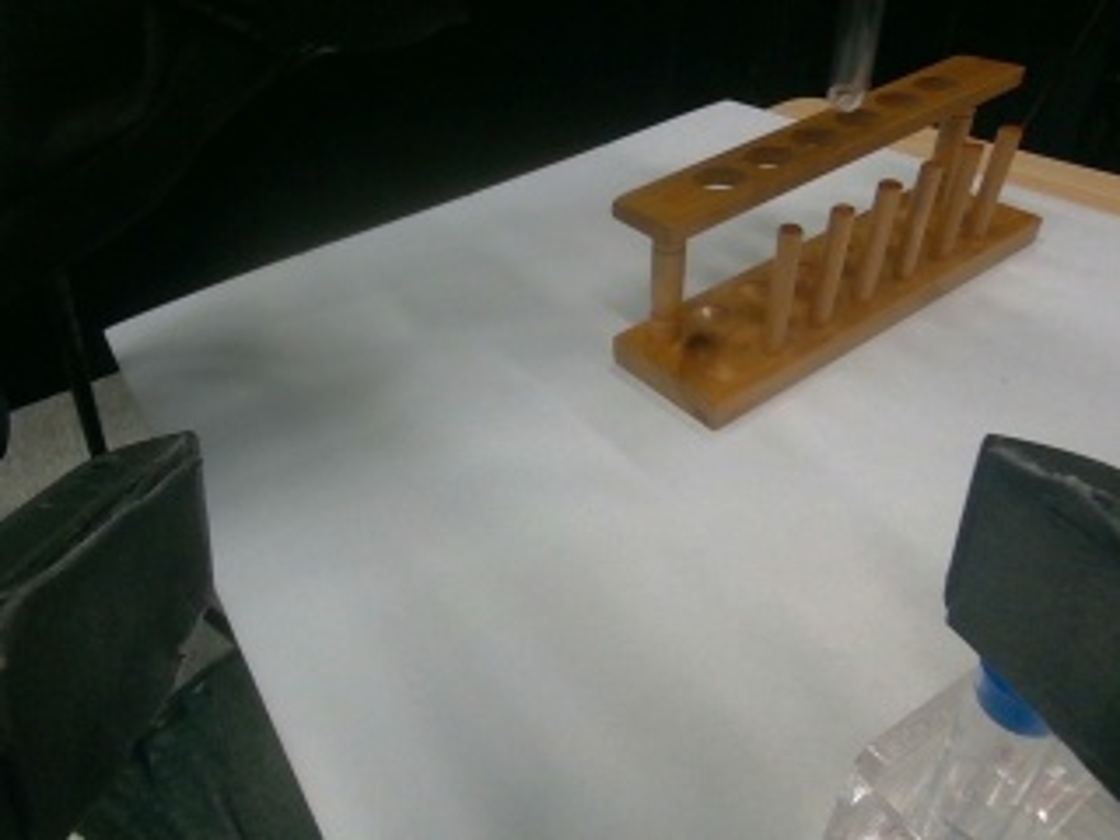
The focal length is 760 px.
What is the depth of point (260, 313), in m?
0.45
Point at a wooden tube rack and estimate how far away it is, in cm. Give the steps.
Position in the image: (726, 344)
Opposite edges: (784, 130), (869, 334)
Size in the image = sqrt((869 - 784)**2 + (334 - 130)**2) = 221 px
Actual size ~ 10.1 cm
Depth = focal length * actual size / size in the image = 760 * 10.1 / 221 = 34.7 cm
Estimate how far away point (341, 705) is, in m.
0.25
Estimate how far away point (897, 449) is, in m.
0.31
